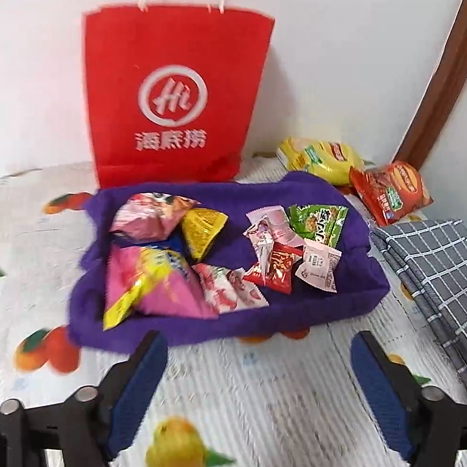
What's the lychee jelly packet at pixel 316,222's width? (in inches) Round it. around 2 inches
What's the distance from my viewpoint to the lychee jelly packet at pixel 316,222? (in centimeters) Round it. around 38 centimeters
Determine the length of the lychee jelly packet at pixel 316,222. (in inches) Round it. around 3 inches
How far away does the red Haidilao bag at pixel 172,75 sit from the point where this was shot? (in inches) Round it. around 11 inches
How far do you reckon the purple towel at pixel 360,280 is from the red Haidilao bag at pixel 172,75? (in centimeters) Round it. around 34 centimeters
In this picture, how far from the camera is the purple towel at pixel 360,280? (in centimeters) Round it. around 35 centimeters
